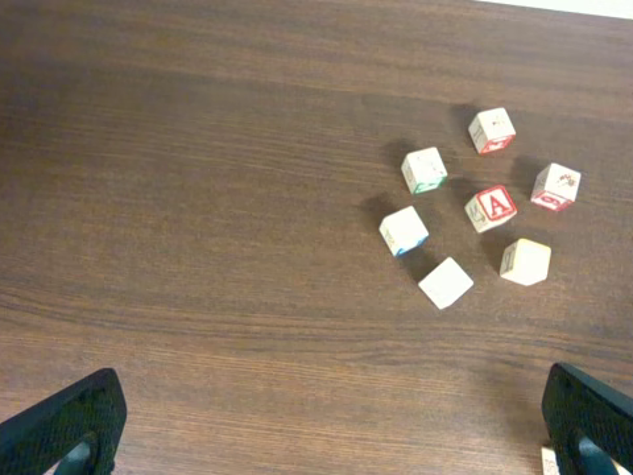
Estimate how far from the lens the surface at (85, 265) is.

39.6 centimetres

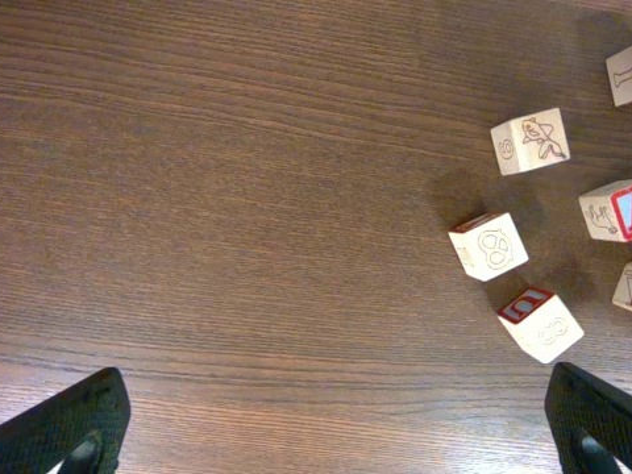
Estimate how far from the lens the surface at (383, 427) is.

27.5 centimetres

